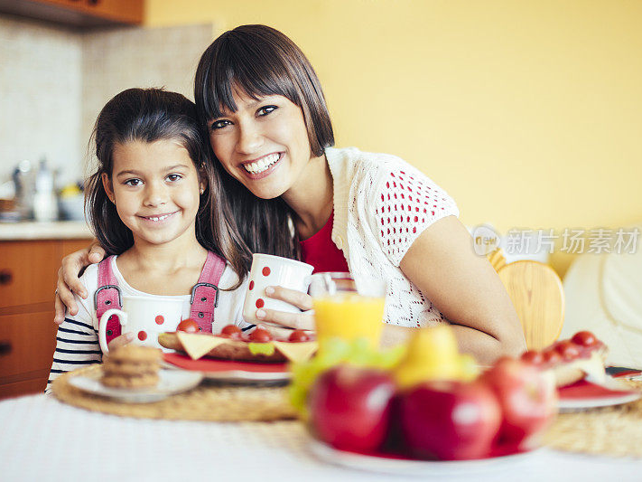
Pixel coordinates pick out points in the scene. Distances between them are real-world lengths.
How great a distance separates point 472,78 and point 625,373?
55.7 inches

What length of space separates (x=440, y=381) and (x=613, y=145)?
222 cm

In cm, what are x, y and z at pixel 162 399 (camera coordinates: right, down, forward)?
(-19, 19, 80)

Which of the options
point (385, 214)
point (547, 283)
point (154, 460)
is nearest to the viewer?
point (154, 460)

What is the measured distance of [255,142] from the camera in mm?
1461

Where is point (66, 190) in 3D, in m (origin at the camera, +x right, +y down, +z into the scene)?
(-1.28, -0.25, 3.32)

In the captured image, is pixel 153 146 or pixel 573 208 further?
pixel 573 208

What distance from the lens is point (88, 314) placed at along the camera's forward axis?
1.43 meters

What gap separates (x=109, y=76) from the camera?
11.9 feet

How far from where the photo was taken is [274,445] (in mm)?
662

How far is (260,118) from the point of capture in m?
1.49

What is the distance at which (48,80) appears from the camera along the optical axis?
3.59m

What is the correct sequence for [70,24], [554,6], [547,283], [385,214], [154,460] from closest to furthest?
1. [154,460]
2. [385,214]
3. [547,283]
4. [554,6]
5. [70,24]

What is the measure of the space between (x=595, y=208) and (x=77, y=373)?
7.01 feet

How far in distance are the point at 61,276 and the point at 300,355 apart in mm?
765

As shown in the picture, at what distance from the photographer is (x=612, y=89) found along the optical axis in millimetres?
2489

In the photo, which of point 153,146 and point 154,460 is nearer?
point 154,460

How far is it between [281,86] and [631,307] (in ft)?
5.00

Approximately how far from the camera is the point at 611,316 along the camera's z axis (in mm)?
2318

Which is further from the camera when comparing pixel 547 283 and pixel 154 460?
pixel 547 283

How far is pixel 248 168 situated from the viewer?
1511 millimetres

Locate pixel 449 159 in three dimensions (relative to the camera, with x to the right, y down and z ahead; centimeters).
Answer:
(54, -34, 281)

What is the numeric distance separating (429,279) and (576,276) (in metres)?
1.31
